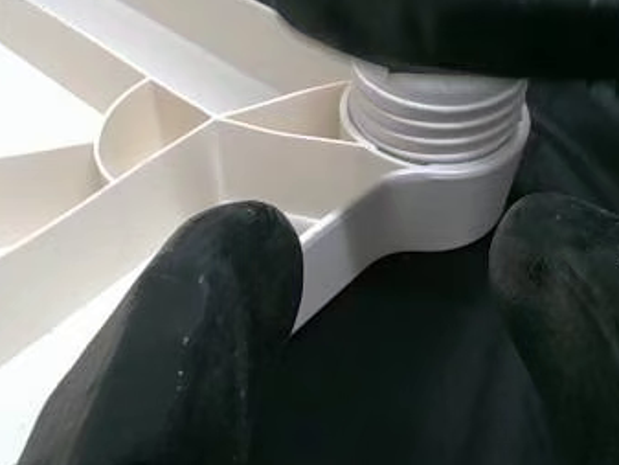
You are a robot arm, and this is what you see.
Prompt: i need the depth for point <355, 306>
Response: 7.3 inches

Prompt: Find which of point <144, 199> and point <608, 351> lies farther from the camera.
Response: Point <144, 199>

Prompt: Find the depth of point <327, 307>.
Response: 7.3 inches

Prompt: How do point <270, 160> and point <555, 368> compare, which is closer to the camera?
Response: Point <555, 368>

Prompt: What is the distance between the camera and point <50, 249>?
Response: 7.3 inches

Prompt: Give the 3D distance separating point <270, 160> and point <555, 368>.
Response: 5.2 inches

